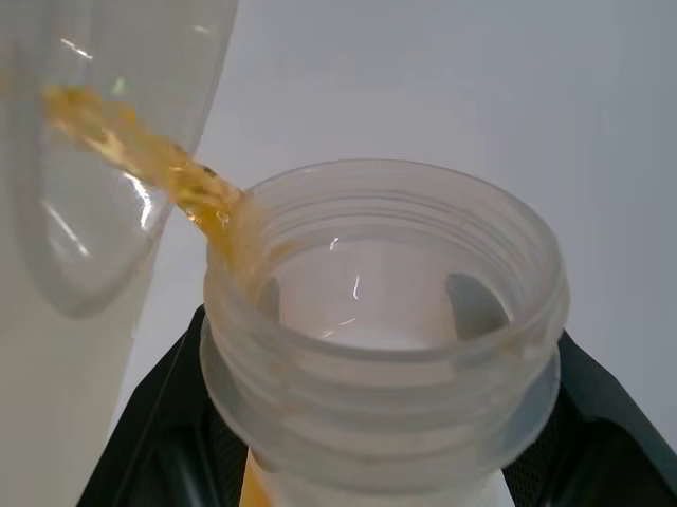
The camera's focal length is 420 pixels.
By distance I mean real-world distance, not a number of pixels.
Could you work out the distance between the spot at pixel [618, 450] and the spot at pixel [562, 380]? Best guess: 1.1 cm.
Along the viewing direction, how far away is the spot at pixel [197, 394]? 6.3 cm or so.
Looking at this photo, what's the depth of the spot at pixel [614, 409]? 6.2 cm, roughly.
